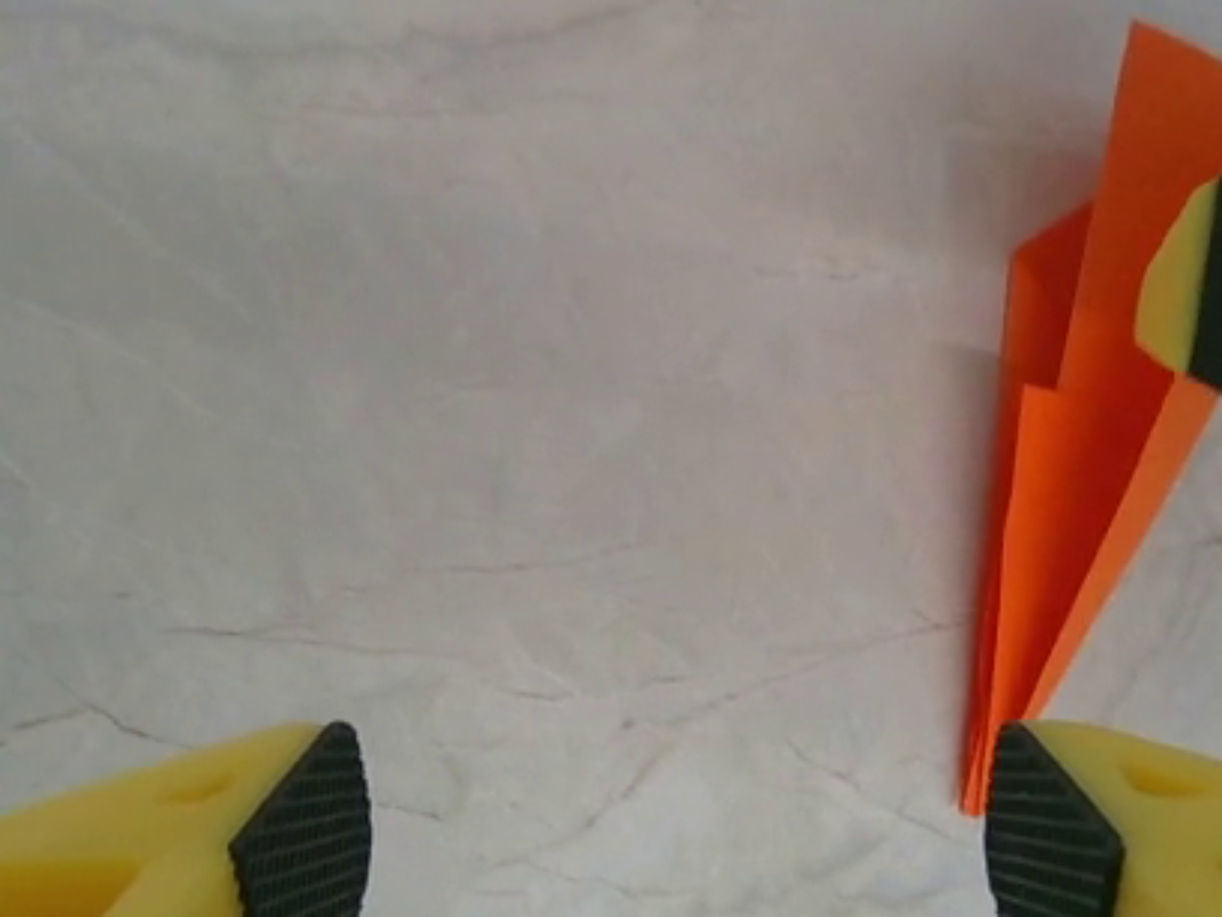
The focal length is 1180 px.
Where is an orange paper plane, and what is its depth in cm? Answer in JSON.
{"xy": [1097, 427], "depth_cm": 26.7}
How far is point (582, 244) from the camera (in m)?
0.24
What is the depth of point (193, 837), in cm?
7.0
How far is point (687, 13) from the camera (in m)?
0.27
